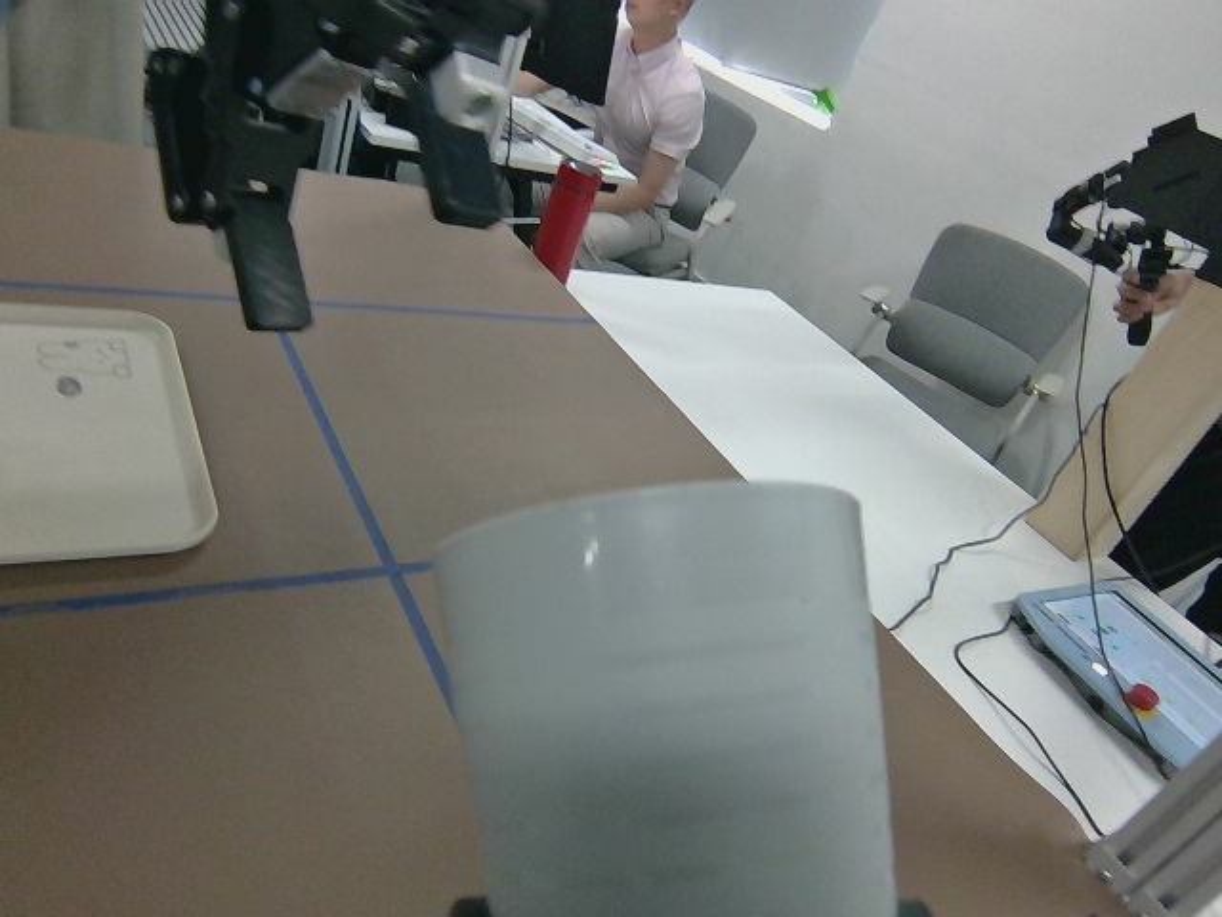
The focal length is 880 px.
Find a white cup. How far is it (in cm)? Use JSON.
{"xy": [669, 707], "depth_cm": 11.3}
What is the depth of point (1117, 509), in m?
1.19
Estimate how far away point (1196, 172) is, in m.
1.10
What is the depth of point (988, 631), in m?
1.01
